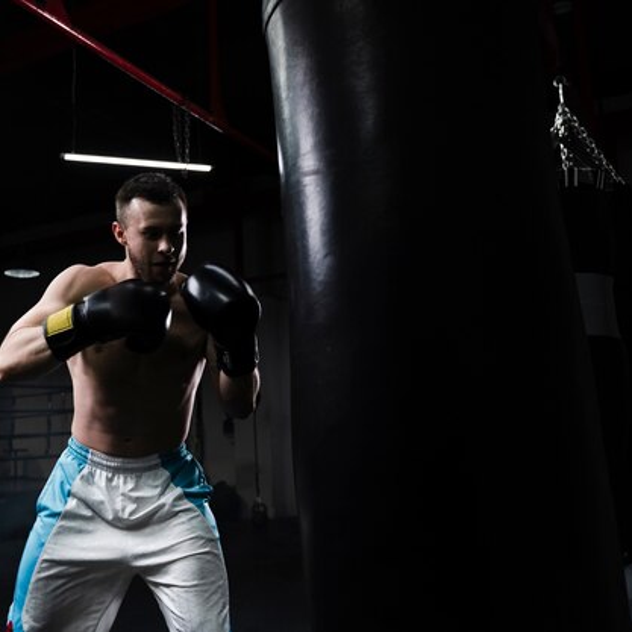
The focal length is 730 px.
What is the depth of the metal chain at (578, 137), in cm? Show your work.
Endpoints: (556, 76), (621, 185)
True size ~ 41.9 cm
Size in the image = sqrt((621 - 556)**2 + (185 - 76)**2) = 127 px
Depth = focal length * true size / size in the image = 730 * 41.9 / 127 = 240.8 cm
